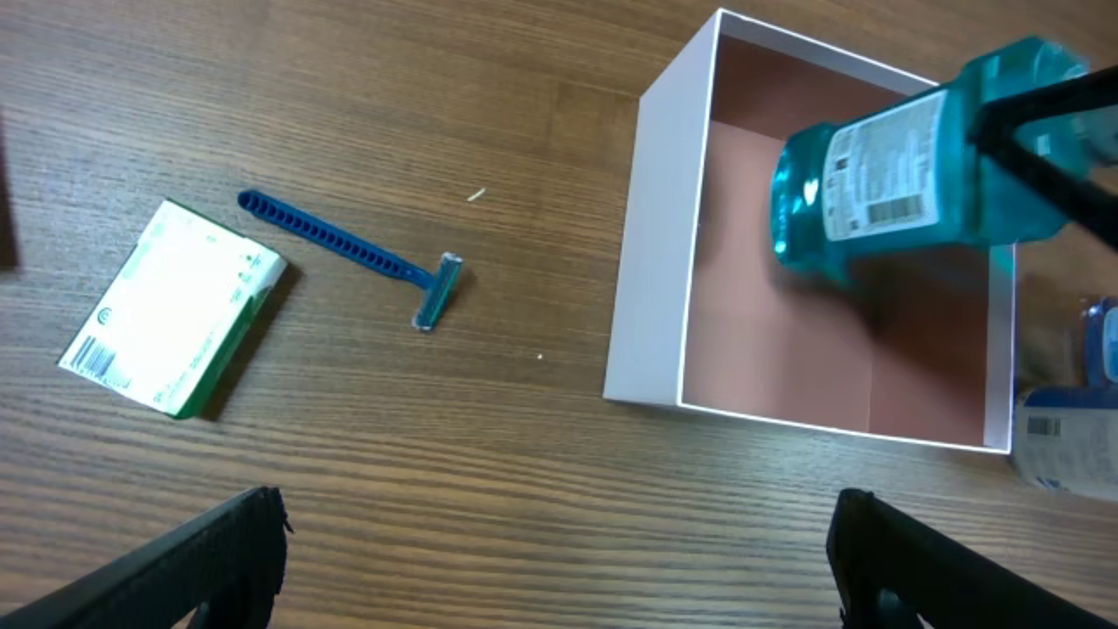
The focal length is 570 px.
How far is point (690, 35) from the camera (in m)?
0.370
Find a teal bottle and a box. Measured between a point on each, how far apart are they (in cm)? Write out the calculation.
Teal bottle: pixel (886, 186), depth ~ 24.5 cm
Box: pixel (158, 339), depth ~ 25.1 cm
Offset across the image ~ 32.9 cm
Depth offset = 25.1 - 24.5 = 0.6 cm
Distance = sqrt(offset across the image**2 + depth offset**2) = sqrt(32.9**2 + 0.6**2) = 32.9 cm
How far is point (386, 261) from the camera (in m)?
0.298
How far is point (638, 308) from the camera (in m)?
0.295
